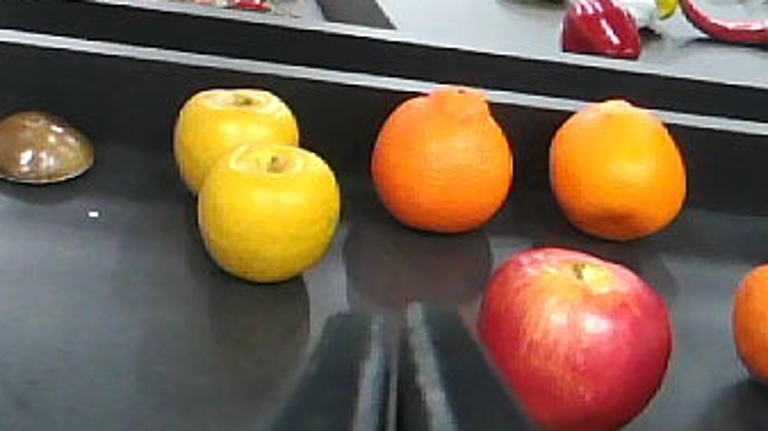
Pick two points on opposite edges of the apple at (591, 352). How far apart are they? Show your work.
Actual size ≈ 9.6 cm
Edges: (503, 264), (643, 404)
Apparent size = √((643 − 503)² + (404 − 264)²) = 198 px
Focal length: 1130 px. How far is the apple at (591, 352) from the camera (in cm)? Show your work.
Depth = focal length × actual size ÷ apparent size = 1130 × 9.6 ÷ 198 = 54.8 cm
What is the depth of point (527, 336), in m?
0.55
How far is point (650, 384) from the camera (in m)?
0.56
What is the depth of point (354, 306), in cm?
66.1
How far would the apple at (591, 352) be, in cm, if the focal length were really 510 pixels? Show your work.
Depth = focal length × actual size ÷ apparent size = 510 × 9.6 ÷ 198 = 24.7 cm
